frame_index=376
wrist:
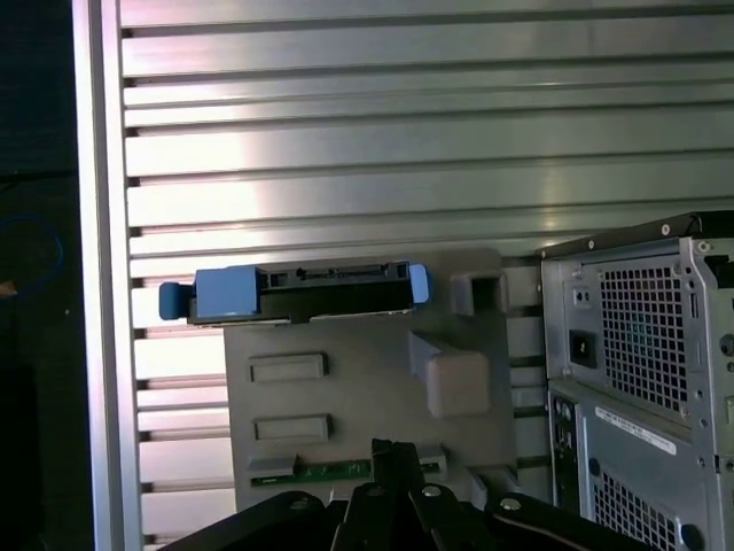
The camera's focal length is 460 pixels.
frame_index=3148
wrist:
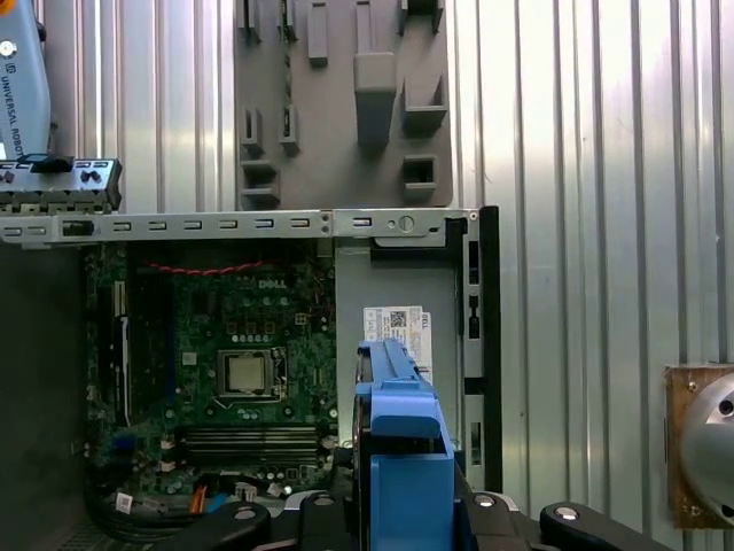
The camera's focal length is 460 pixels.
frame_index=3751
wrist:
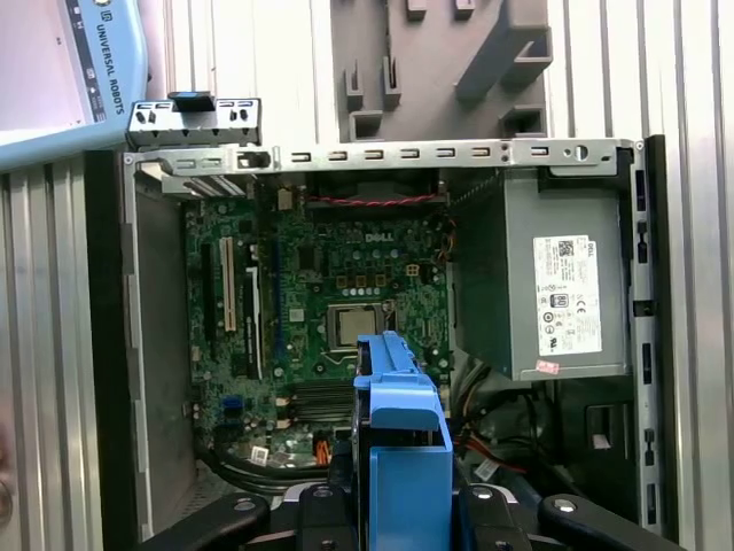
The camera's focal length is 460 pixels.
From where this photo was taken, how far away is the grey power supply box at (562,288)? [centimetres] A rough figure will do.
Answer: ~30 centimeters
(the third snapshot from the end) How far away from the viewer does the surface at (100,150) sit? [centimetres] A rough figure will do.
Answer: ~36 centimeters
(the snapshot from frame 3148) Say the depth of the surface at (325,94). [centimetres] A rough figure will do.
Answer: ~44 centimeters
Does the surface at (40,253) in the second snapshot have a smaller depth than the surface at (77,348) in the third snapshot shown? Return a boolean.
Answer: true
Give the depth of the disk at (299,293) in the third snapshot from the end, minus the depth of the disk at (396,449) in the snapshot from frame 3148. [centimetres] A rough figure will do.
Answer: 9 centimeters
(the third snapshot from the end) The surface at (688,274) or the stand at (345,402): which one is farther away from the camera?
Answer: the stand at (345,402)
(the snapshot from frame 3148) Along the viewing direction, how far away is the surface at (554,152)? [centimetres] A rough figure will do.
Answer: ~45 centimeters
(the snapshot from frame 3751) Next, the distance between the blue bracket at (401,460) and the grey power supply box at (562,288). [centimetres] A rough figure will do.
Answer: ~22 centimeters
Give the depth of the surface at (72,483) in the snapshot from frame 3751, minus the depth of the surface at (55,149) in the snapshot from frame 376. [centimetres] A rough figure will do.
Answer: -73 centimeters
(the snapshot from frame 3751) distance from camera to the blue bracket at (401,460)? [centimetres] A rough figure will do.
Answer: ~11 centimeters
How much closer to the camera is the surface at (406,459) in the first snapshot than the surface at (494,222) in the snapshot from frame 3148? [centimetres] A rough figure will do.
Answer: 14 centimeters
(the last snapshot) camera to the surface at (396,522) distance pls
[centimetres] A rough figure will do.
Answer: ~11 centimeters
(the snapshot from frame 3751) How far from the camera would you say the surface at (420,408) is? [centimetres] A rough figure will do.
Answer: ~11 centimeters
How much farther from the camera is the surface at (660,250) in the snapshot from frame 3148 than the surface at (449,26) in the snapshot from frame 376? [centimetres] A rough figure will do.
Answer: 8 centimeters
